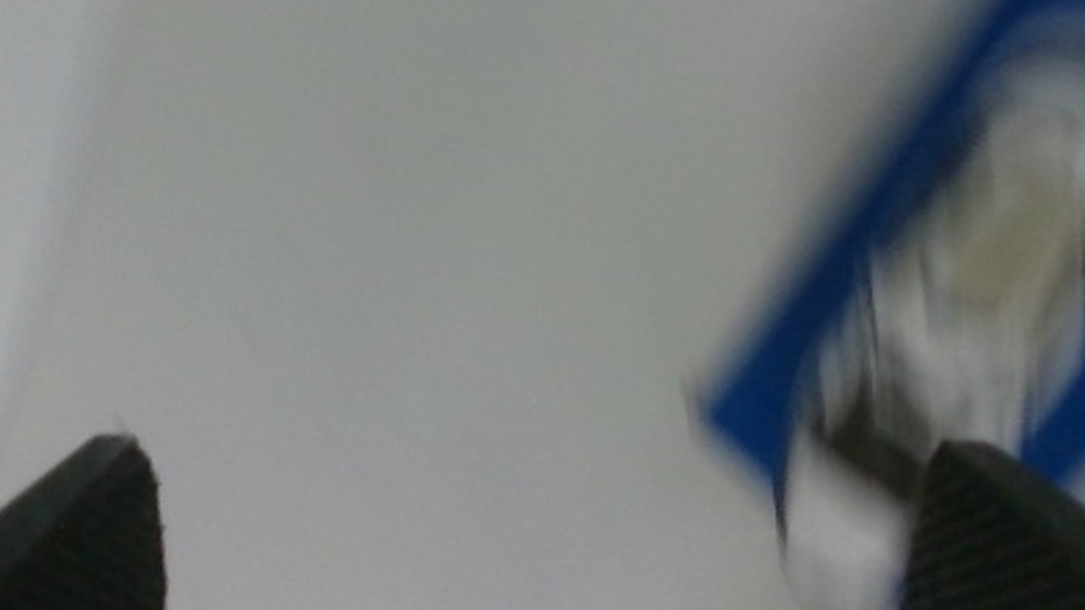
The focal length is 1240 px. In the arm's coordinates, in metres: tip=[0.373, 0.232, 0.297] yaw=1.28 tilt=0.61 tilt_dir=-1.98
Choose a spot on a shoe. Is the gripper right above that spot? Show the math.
Shoe: pixel (1000, 258)
Where the gripper would land: (1027, 133)
Offset right in the image ≈ 0.000 m
Offset up in the image ≈ -0.027 m
Image right, in the arm's axes = (cos(yaw), sin(yaw)) = (cos(1.28), sin(1.28)) = (0.287, 0.958)
Image up, in the arm's axes = (-sin(yaw), cos(yaw)) = (-0.958, 0.287)
Move = offset right · image right + offset up · image up = 0.000 · (0.287, 0.958) + (-0.027) · (-0.958, 0.287) = (0.026, -0.008) m
Target = tip + move = (0.373, 0.232) + (0.026, -0.008) = (0.399, 0.224) m
Length of the move = √(0.026² + (-0.008)²) = 0.027 m
Lined up (within 0.02 m)? 0.027 ≥ 0.02, so no
